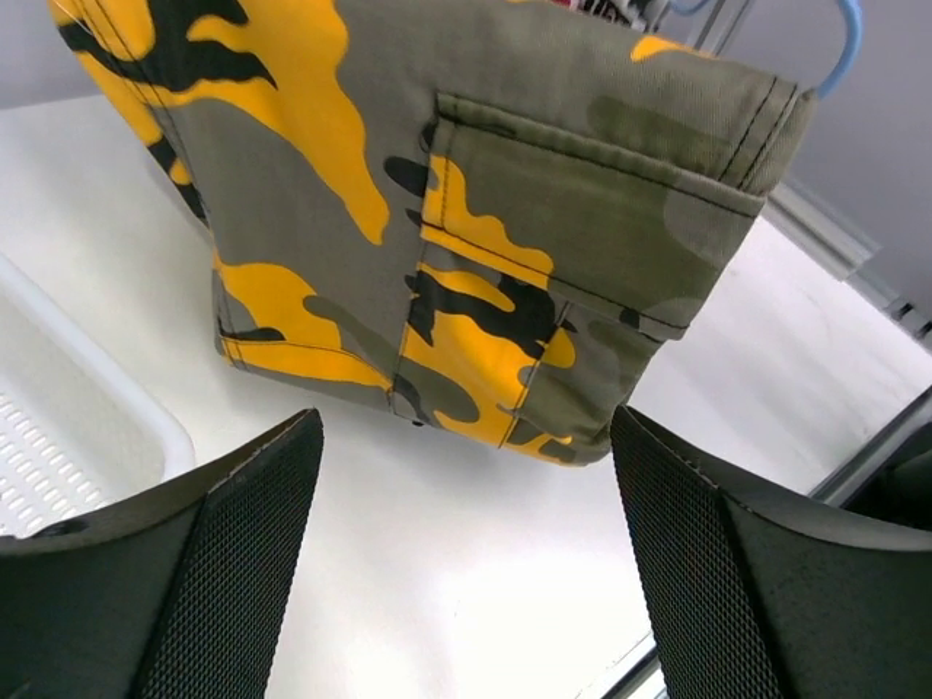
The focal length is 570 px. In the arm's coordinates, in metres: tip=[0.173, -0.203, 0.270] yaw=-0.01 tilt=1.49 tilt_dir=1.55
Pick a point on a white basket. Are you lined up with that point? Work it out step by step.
White basket: pixel (85, 440)
Going straight down, the gripper lands at: (399, 612)
Gap right in the picture ≈ -0.216 m
Gap up in the picture ≈ 0.096 m
Picture right, in the arm's axes = (cos(yaw), sin(yaw)) = (cos(-0.01), sin(-0.01)) = (1.000, -0.010)
Picture up, in the arm's axes = (-sin(yaw), cos(yaw)) = (0.010, 1.000)
Move = gap right × picture right + gap up × picture up = -0.216 × (1.000, -0.010) + 0.096 × (0.010, 1.000) = (-0.215, 0.098) m
New position = tip + move = (0.173, -0.203) + (-0.215, 0.098) = (-0.042, -0.105) m
Length of the move = √((-0.215)² + 0.098²) = 0.236 m
Lined up (within 0.02 m)? 0.236 ≥ 0.02, so no
